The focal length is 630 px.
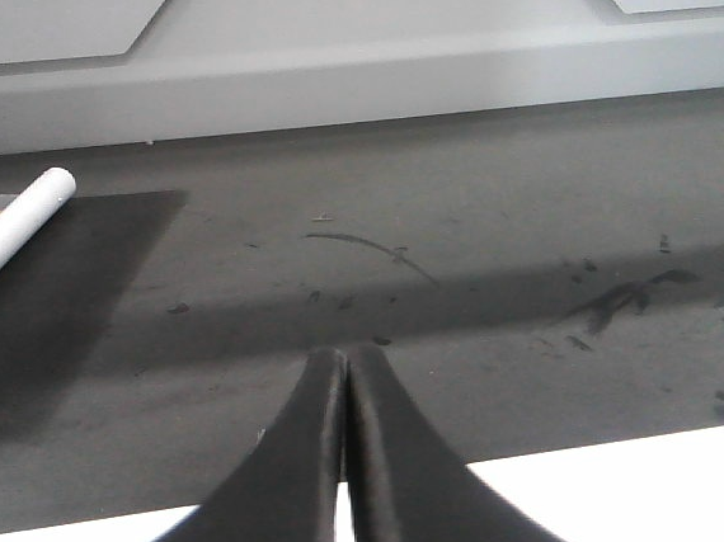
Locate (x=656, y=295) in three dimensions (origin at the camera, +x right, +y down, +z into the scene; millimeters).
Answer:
(210, 17, 461)

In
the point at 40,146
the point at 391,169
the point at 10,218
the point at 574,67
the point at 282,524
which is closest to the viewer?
the point at 282,524

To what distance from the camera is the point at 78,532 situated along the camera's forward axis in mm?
277

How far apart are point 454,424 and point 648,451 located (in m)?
0.096

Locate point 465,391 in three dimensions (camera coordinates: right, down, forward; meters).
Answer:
(0.060, 0.070, 0.376)

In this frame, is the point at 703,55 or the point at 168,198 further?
the point at 703,55

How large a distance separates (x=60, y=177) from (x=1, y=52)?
0.965 feet

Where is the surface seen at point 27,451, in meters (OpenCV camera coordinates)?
(-0.185, 0.100, 0.352)

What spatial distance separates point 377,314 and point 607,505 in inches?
8.38

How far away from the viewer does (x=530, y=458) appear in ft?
0.980

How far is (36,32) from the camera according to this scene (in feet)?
2.703

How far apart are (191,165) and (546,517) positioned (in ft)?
2.158

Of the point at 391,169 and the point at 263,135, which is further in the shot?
the point at 263,135

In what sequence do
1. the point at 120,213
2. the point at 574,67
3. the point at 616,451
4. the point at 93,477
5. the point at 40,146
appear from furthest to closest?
the point at 574,67, the point at 40,146, the point at 120,213, the point at 93,477, the point at 616,451

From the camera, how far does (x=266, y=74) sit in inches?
35.85

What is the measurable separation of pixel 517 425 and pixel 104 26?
2.533ft

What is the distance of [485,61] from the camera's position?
95.5cm

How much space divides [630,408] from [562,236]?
22.7 cm

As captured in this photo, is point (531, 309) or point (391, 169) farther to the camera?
point (391, 169)

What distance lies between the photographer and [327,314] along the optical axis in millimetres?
460

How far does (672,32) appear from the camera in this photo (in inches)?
38.63

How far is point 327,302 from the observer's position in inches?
18.72

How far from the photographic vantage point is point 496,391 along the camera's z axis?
1.228 feet
